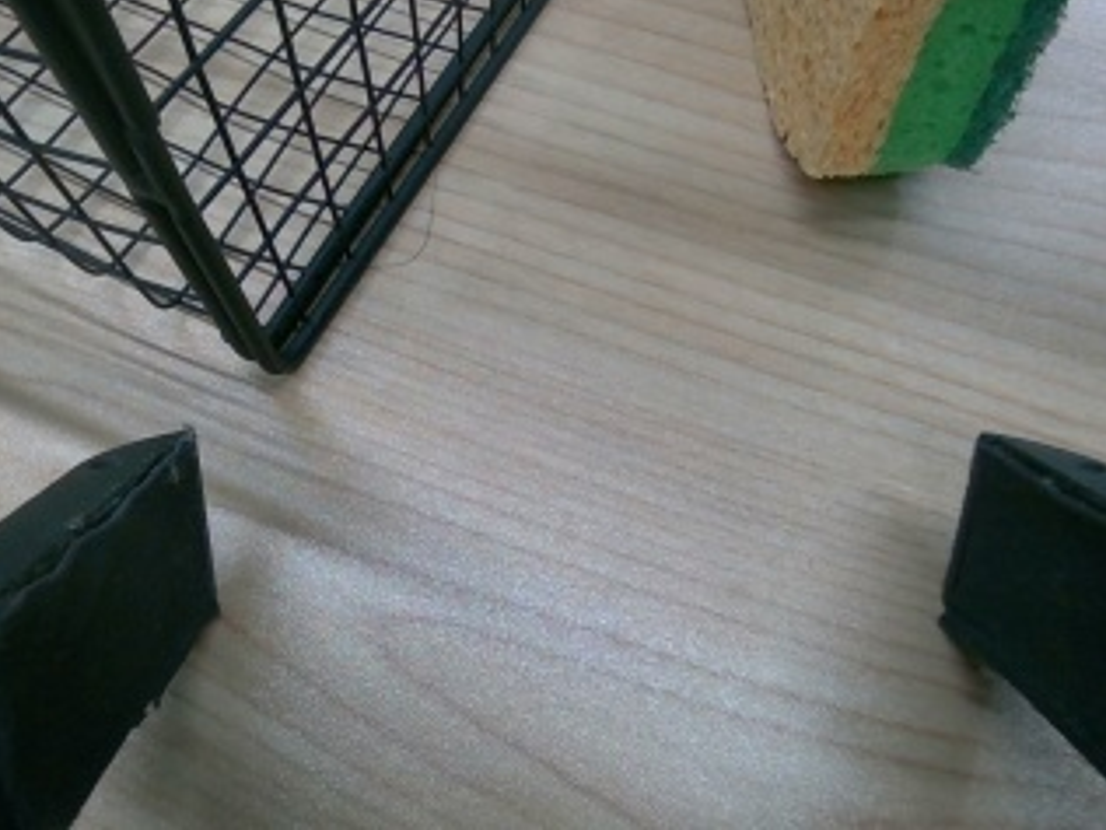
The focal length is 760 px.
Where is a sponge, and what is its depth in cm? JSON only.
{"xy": [894, 68], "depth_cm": 10.1}
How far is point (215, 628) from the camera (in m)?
0.094
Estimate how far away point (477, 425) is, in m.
0.106
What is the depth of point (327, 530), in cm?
9.9
